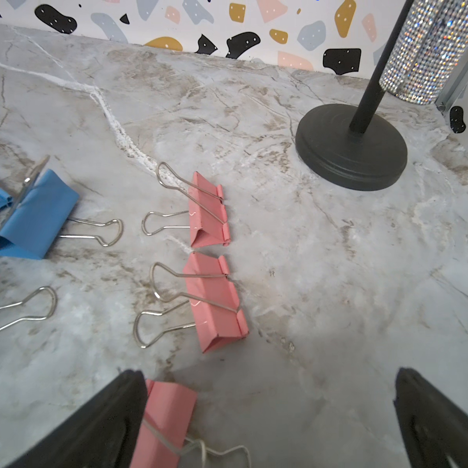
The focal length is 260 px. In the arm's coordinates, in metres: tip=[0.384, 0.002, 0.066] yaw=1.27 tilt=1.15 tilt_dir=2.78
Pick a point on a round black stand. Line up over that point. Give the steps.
Round black stand: at (350, 145)
Spot straight below the gripper: (259, 406)
Error right in the image ≈ 0.075 m
Error up in the image ≈ 0.189 m
Image right, in the arm's axes = (cos(yaw), sin(yaw)) = (cos(1.27), sin(1.27)) = (0.296, 0.955)
Image up, in the arm's axes = (-sin(yaw), cos(yaw)) = (-0.955, 0.296)
Move = error right × image right + error up × image up = 0.075 × (0.296, 0.955) + 0.189 × (-0.955, 0.296) = (-0.158, 0.128) m
New position = tip + move = (0.384, 0.002) + (-0.158, 0.128) = (0.226, 0.130) m
Distance to move = √((-0.158)² + 0.128²) = 0.203 m
Lined up already (within 0.02 m)? 0.203 ≥ 0.02, so no
